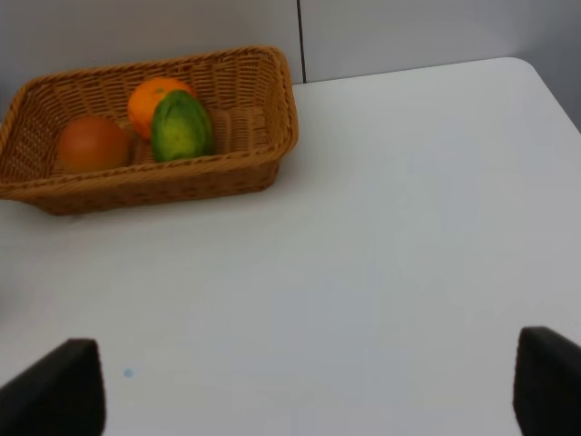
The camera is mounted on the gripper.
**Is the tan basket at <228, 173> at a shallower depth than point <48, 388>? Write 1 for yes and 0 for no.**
0

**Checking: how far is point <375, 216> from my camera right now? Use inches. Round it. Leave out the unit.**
20

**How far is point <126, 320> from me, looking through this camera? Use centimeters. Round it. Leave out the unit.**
46

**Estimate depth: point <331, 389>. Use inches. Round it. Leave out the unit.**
16

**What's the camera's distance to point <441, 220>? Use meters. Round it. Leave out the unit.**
0.51

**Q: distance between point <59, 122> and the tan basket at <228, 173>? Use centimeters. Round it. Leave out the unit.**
25

